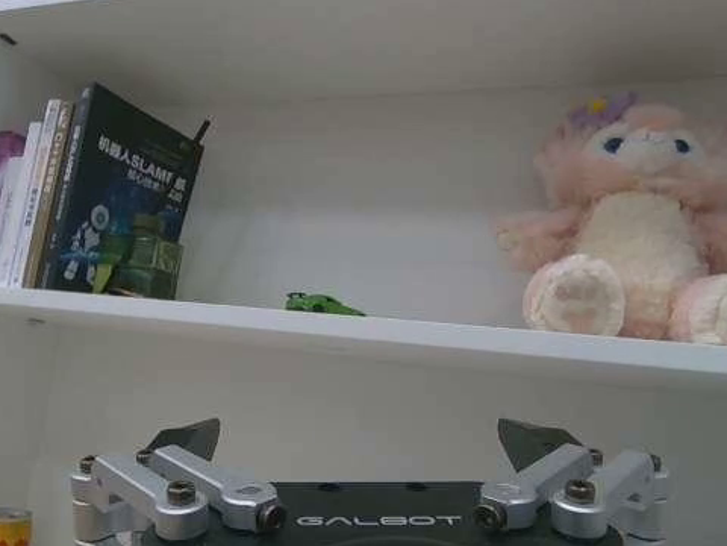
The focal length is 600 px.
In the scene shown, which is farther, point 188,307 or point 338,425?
point 338,425

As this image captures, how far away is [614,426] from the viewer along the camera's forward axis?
61.6 centimetres

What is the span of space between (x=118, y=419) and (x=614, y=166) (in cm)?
66.9

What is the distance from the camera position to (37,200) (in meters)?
0.66

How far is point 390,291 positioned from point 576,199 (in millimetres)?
234

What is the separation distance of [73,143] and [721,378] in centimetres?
66.5

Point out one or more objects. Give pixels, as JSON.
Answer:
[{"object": "tiny green toy car", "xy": [323, 305]}]

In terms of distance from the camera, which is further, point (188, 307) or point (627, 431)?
point (627, 431)

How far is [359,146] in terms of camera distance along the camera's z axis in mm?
763

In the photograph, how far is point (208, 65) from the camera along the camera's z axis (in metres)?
0.74

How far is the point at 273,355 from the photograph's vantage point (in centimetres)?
73.3

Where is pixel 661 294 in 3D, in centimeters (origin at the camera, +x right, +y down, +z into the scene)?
(23.8, 1.8, 49.1)

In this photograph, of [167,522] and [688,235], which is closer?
[167,522]

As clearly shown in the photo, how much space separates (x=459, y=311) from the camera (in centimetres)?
68.0

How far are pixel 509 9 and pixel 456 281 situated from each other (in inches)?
11.15

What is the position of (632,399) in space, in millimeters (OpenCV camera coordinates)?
(272, 129, 616)

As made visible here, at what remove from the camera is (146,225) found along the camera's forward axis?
687mm

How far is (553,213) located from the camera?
572 millimetres
